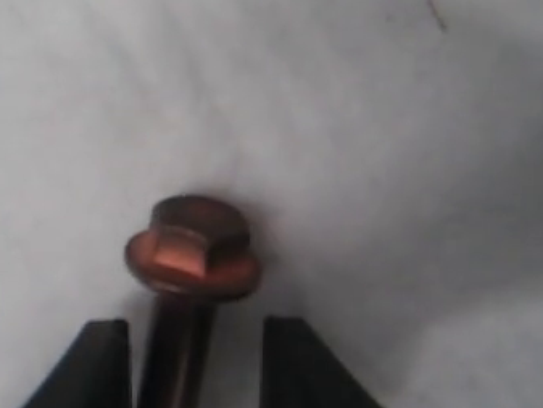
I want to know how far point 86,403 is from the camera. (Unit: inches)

3.5in

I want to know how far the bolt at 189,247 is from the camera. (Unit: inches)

4.4in

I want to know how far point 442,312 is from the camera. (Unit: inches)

5.3in

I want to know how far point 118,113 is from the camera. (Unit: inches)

4.8in

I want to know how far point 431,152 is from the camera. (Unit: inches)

4.9in

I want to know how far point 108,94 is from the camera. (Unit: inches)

4.7in

